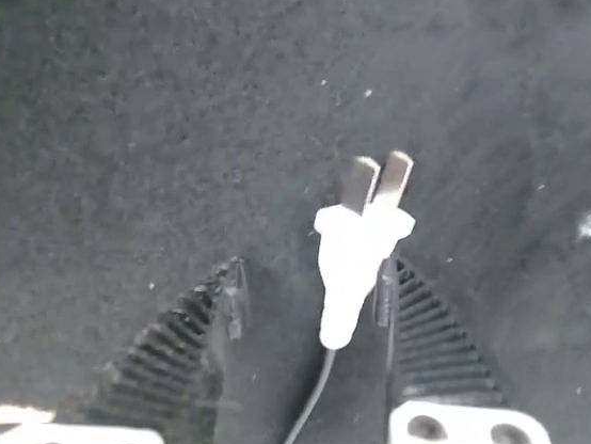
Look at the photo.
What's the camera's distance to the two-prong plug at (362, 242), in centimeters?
11.4 centimeters
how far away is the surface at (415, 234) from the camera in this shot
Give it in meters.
0.122 meters
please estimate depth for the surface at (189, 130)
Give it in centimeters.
10.7 centimeters
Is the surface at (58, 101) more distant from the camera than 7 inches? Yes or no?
No
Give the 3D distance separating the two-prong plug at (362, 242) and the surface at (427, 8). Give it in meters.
0.053 meters
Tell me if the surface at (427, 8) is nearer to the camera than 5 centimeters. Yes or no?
No
